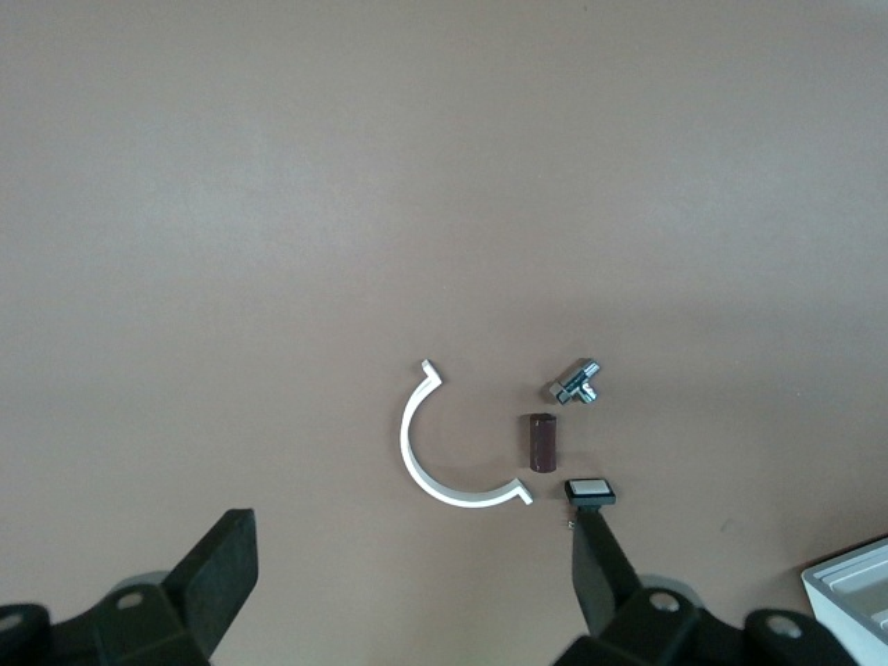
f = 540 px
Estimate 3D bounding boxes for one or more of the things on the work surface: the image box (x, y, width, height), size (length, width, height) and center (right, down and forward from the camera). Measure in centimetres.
dark brown cylinder: [529, 413, 27, 60], [6.0, 2.5, 3.0], [10.7, 12.0, 60.0] cm
white curved plastic part: [400, 359, 133, 149], [19.7, 9.3, 2.2], [0.7, 13.5, 60.4] cm

